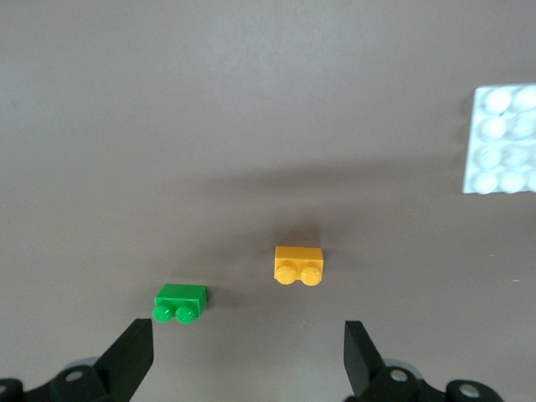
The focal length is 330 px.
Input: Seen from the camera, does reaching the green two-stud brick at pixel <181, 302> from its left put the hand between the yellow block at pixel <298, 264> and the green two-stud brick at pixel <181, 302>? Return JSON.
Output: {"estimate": "no"}
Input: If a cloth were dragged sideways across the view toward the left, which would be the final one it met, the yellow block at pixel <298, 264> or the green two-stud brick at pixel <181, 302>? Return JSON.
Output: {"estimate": "the green two-stud brick"}
